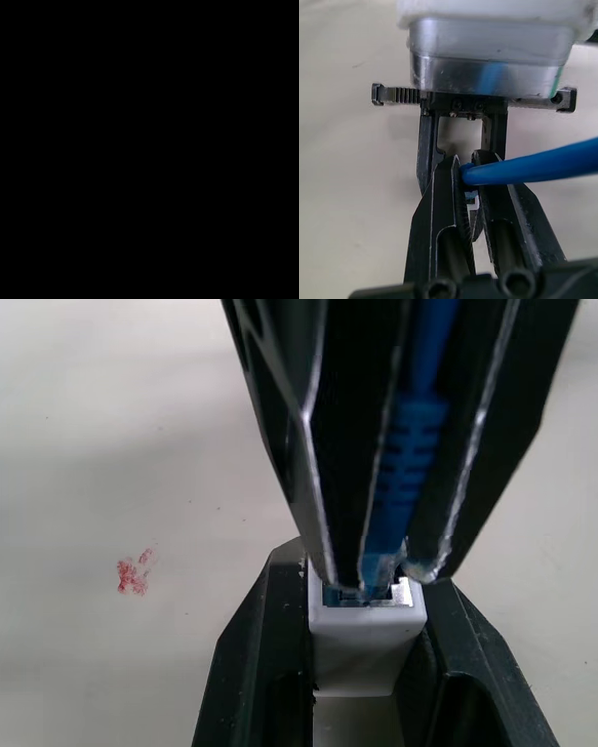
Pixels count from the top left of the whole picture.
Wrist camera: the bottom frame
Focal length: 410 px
1. Along the optical axis, what's the offset from the white coupler at pixel (366, 634) to point (121, 584) in inches?
1.6 inches.
2. Point (155, 574) vs point (258, 656): is the first one nearer the camera? Reply YES or NO.
NO.
3. What depth does the camera see point (410, 631) at in inches?
2.6 inches.
